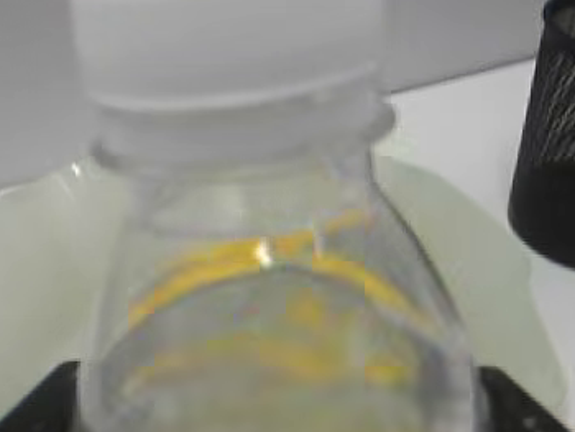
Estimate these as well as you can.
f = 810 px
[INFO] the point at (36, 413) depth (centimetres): 10
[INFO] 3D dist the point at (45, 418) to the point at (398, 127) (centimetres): 39
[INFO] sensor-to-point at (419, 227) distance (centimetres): 32
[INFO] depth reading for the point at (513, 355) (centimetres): 26
